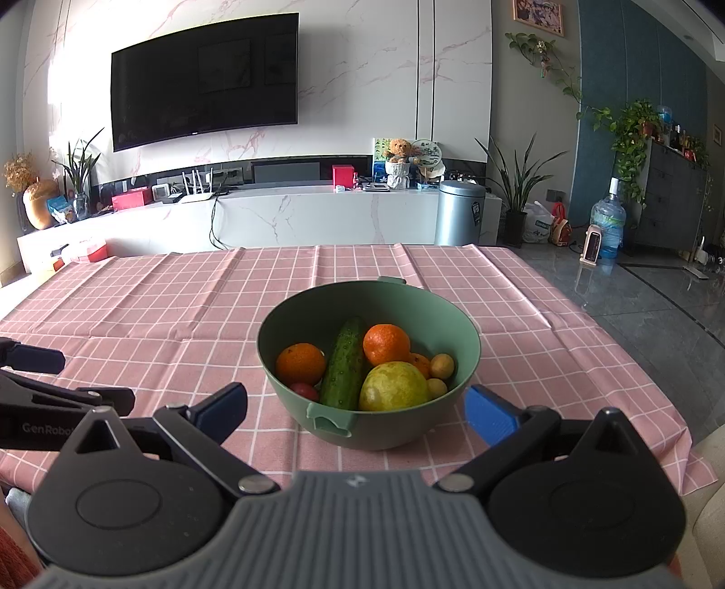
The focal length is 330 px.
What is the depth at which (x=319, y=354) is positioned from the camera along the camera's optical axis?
0.30m

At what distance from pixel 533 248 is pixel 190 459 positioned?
2289 mm

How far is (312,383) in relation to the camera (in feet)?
0.97

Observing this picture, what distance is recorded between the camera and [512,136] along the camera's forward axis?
1.88 m

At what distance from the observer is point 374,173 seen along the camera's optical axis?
192.8 centimetres

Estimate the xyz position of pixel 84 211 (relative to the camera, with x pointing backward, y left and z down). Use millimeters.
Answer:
(-1657, 1815, -627)

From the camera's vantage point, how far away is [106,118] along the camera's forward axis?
1.50m

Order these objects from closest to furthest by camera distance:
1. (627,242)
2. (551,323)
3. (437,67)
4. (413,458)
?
(413,458)
(551,323)
(437,67)
(627,242)

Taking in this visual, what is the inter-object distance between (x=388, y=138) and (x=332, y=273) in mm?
1584

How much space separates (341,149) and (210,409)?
2009 millimetres

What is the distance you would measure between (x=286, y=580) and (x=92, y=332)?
1.795ft

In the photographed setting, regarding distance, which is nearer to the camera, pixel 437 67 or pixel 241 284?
pixel 241 284

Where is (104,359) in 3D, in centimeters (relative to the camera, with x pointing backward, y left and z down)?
(-36.0, 33.9, 7.2)

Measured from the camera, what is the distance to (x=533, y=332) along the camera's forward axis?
43.1 centimetres

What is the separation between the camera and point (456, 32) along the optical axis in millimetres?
1527

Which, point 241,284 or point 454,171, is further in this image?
point 454,171

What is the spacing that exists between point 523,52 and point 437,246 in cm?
201.8

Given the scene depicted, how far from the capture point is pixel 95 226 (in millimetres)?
1634

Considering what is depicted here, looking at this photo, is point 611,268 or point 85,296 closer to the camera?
point 85,296

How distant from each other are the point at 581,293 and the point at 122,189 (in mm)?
2856

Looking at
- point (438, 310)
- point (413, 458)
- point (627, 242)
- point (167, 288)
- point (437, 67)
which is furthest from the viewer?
point (627, 242)

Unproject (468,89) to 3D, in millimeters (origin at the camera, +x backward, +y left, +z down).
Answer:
(-1723, -692, -1340)

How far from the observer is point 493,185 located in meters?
2.02
